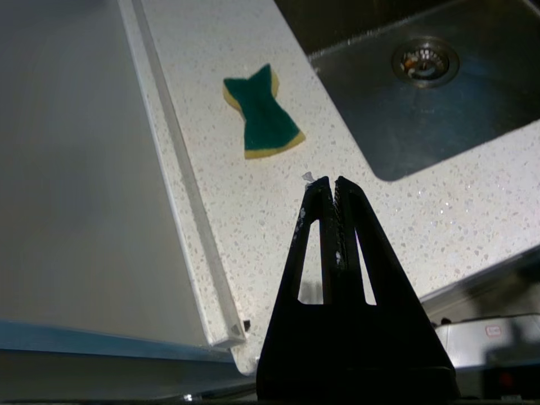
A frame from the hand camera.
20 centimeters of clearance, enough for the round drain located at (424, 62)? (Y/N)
Y
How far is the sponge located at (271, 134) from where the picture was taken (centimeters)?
Around 34.9 centimeters
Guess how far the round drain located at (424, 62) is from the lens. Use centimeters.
Around 65.0 centimeters
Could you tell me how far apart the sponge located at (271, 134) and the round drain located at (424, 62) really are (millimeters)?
Around 438 millimeters
